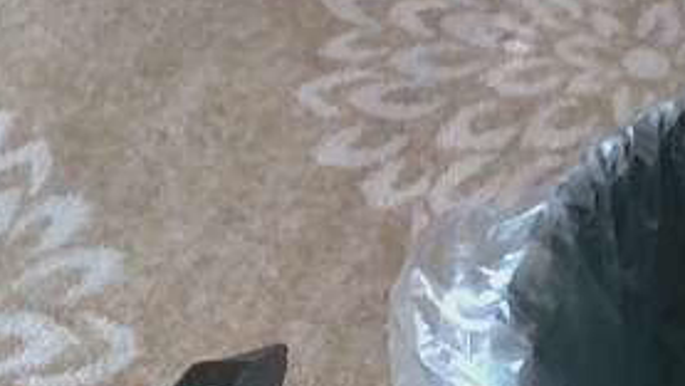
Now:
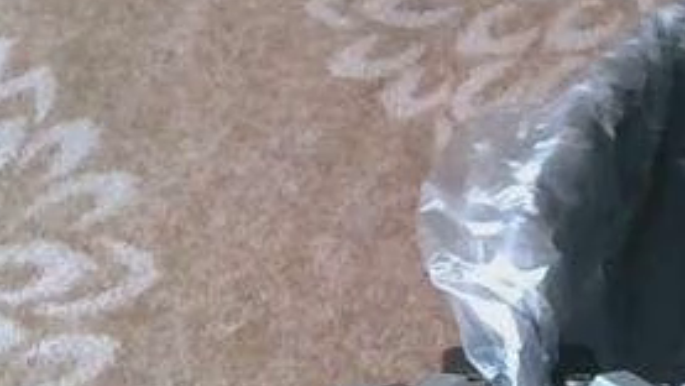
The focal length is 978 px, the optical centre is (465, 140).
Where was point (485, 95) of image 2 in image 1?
[463, 189]
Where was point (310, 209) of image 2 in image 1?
[288, 293]
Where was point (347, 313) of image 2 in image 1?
out of view
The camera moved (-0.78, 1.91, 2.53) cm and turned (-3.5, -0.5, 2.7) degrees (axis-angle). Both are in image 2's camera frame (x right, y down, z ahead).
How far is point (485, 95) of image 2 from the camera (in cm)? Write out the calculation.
Match in image 1: (463, 189)
Lens distortion: small
Corrected for the turn = (463, 189) rotated by (3.5, 0.5, -2.7) degrees = (472, 129)
Disparity in y = 129 - 95 = 34 px
Pixels from centre = 129 - 140 = -11 px
Depth = (focal length * move down - pixels from centre * move ahead) / disparity = (978 * 1.91 - (-11) * 2.53) / 34 = (1867.98 - (-27.83)) / 34 = 1895.81 / 34 = 55.8 cm
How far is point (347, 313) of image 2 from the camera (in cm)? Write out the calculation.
Match in image 1: out of view, so can't triangulate
Depth by eye ~ 47.2 cm
